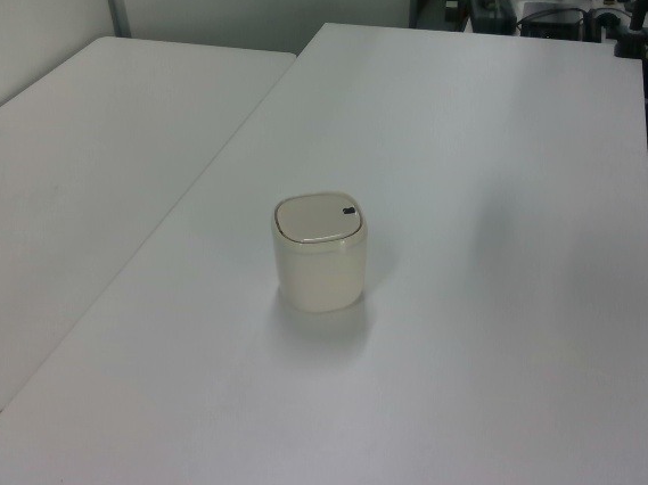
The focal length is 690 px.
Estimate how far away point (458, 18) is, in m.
1.046
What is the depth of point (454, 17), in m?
1.040
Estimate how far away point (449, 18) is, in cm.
104.5
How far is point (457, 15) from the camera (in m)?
1.043
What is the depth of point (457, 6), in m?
1.034
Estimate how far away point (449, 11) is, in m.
1.037
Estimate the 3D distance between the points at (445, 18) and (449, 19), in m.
0.008
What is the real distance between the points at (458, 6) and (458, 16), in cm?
1.6
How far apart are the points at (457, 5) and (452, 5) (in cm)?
0.7
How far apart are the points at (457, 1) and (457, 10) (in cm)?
1.6
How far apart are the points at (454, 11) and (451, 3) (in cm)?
1.3
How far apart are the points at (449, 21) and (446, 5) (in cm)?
2.6
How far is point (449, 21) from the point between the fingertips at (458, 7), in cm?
5.0
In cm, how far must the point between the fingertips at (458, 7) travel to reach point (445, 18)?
5.1
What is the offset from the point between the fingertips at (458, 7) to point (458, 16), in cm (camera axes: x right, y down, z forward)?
-1.1, 2.6, -4.3
